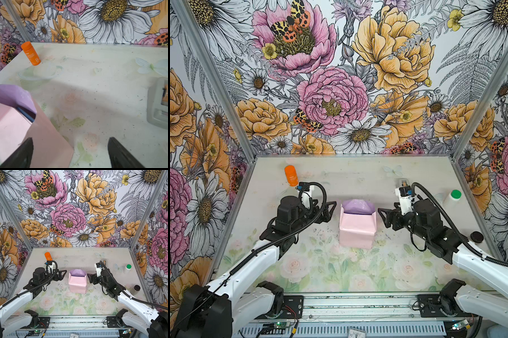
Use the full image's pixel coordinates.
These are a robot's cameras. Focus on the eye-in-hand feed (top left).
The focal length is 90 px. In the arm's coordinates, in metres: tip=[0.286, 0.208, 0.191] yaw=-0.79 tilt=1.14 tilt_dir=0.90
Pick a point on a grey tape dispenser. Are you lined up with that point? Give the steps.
Grey tape dispenser: pixel (165, 102)
Spot straight below the gripper: (88, 156)
Error right in the image ≈ 0.205 m
Error up in the image ≈ 0.099 m
Image right, in the arm's axes = (cos(yaw), sin(yaw)) = (cos(-0.79), sin(-0.79)) = (0.704, -0.710)
Image up, in the arm's axes = (-sin(yaw), cos(yaw)) = (0.710, 0.704)
Move = error right * image right + error up * image up = 0.205 * (0.704, -0.710) + 0.099 * (0.710, 0.704) = (0.215, -0.076) m
Target = tip + move = (0.286, 0.208) + (0.215, -0.076) = (0.501, 0.132) m
Distance to move = sqrt(0.215^2 + (-0.076)^2) = 0.228 m
Lined up (within 0.02 m)? 0.228 >= 0.02, so no
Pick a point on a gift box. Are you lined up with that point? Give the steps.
Gift box: pixel (25, 113)
Spot straight below the gripper: (88, 156)
Error right in the image ≈ -0.108 m
Error up in the image ≈ 0.064 m
Image right, in the arm's axes = (cos(yaw), sin(yaw)) = (cos(-0.79), sin(-0.79)) = (0.704, -0.710)
Image up, in the arm's axes = (-sin(yaw), cos(yaw)) = (0.710, 0.704)
Move = error right * image right + error up * image up = -0.108 * (0.704, -0.710) + 0.064 * (0.710, 0.704) = (-0.031, 0.122) m
Target = tip + move = (0.286, 0.208) + (-0.031, 0.122) = (0.255, 0.330) m
Distance to move = sqrt((-0.031)^2 + 0.122^2) = 0.126 m
Lined up (within 0.02 m)? 0.126 >= 0.02, so no
